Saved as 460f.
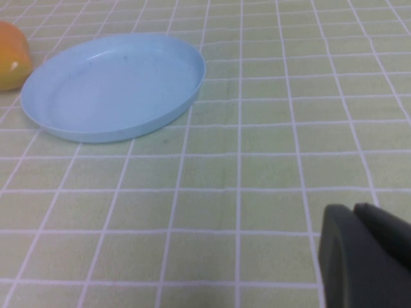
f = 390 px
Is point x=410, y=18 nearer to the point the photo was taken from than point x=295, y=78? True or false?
false
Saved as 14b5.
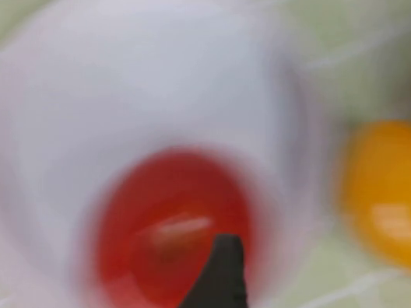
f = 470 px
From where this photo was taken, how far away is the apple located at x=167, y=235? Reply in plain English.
From the lens, the apple located at x=167, y=235 is about 25.1 centimetres away.
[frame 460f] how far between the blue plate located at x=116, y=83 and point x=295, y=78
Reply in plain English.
Point x=295, y=78 lies at a distance from the blue plate located at x=116, y=83 of about 20.0 centimetres.
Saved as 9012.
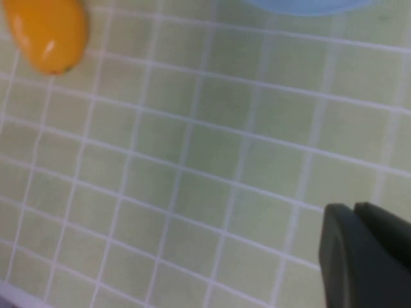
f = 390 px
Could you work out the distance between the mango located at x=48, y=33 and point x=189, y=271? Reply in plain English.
From the mango located at x=48, y=33 to point x=189, y=271 it is 22.5 centimetres.
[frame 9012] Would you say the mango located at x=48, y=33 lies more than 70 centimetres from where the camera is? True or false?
false
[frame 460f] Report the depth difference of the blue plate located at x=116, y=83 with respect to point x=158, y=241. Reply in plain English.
The front-to-back separation from point x=158, y=241 back to the blue plate located at x=116, y=83 is 16.4 centimetres.
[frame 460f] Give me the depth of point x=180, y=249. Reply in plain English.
Measured from the camera, point x=180, y=249 is 27.2 centimetres away.
